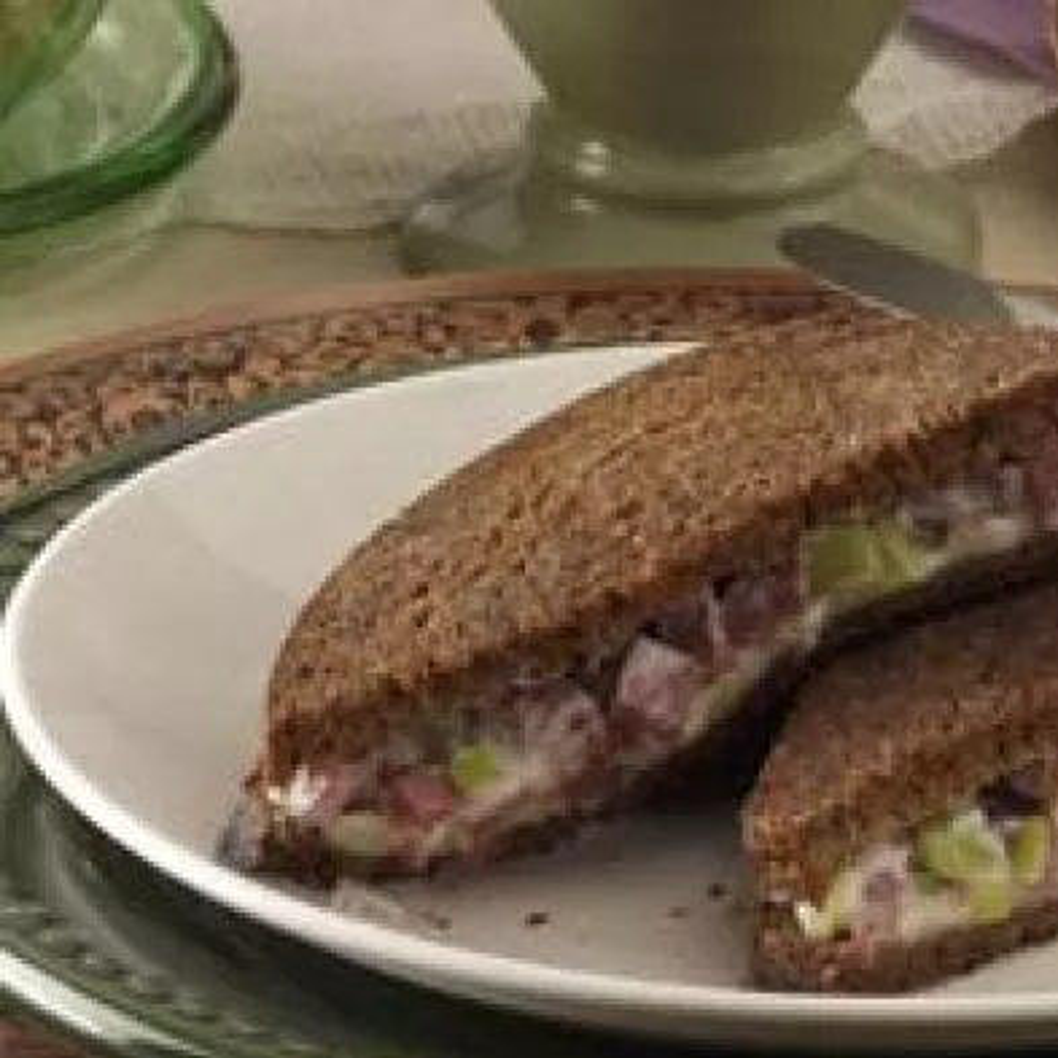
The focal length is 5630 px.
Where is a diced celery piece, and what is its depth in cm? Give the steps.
Position in the image: (862, 561)
Edge pixels: (808, 561), (924, 558)
Size in pixels = √((924 - 808)² + (561 - 558)²) = 116 px
Real size ≈ 1.5 cm
Distance from the camera = focal length × real size / size in pixels = 5630 × 1.5 / 116 = 72.8 cm
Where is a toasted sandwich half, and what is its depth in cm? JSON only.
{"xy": [660, 580], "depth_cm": 72.0}
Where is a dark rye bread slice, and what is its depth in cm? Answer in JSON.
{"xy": [658, 507], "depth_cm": 73.5}
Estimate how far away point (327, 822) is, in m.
0.708
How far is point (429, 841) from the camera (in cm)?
72.0
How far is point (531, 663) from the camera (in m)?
0.718
